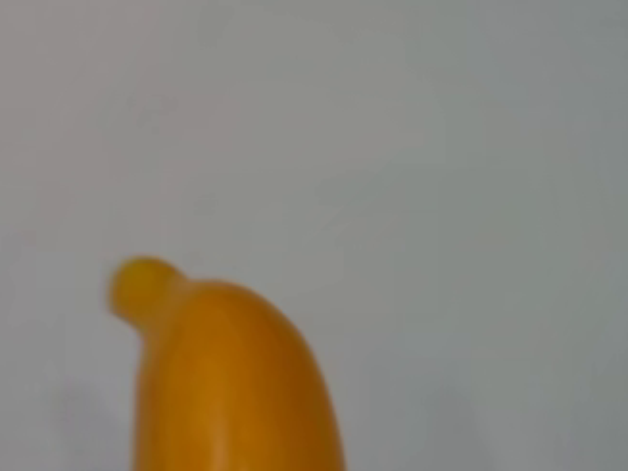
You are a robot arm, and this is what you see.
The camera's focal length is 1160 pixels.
Does point (408, 427) lie farther from the camera than point (506, 20)? Return a boolean.
false
How far off is point (223, 272) from point (408, 427) in centimetres?
7.9 cm
distance from camera to point (498, 141) in centimetres?
37.4 cm
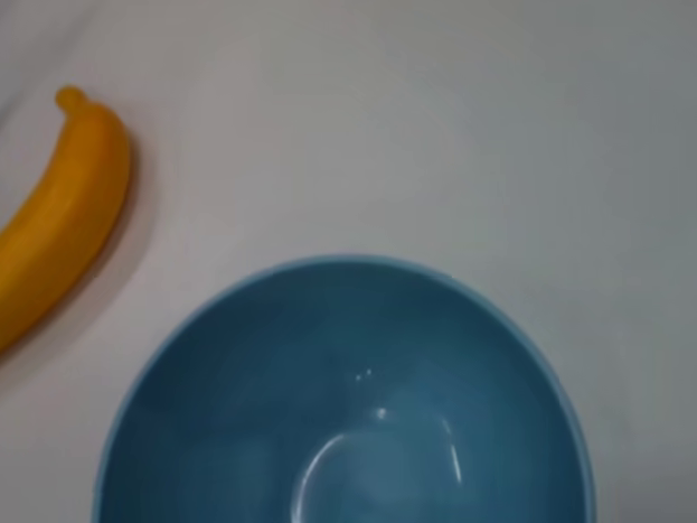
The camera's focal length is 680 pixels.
Does point (439, 475) lie farther from the camera than point (40, 158)? Return a boolean.
false
How far off is the empty bowl at pixel (345, 405) from point (54, 103) in centimetres?
26.1 cm
distance from camera to the empty bowl at pixel (345, 405) in centimetres?
27.5 cm
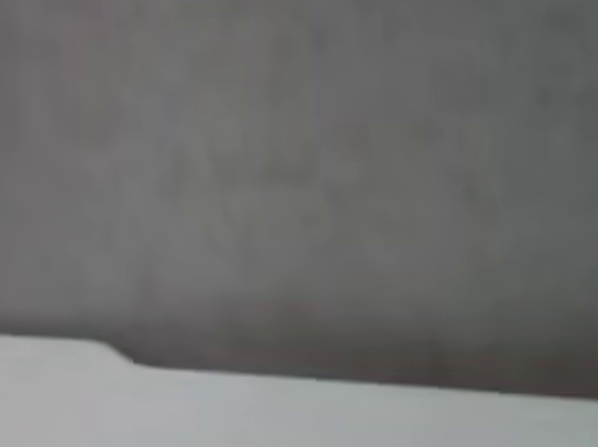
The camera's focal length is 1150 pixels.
How far off is point (589, 428) from point (294, 86) in centimetres?
19.7 cm
distance from camera to point (206, 284) in centimetres?
60.6 cm
